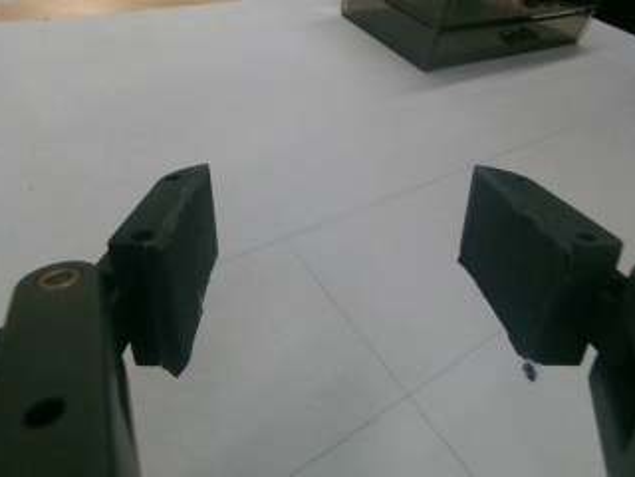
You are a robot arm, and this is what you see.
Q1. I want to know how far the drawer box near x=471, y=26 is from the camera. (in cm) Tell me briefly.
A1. From the viewpoint of this photo, the drawer box near x=471, y=26 is 36.0 centimetres away.

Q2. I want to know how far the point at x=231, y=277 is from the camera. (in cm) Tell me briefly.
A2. The distance from the camera to the point at x=231, y=277 is 19.4 centimetres.

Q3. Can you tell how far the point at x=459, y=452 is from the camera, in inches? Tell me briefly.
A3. From the lens, the point at x=459, y=452 is about 6.1 inches away.

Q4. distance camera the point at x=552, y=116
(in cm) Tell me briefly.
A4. Looking through the camera, the point at x=552, y=116 is about 34.3 centimetres away.

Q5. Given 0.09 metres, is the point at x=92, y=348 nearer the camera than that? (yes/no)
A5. Yes

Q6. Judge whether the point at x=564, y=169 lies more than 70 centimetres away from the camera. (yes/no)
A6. No

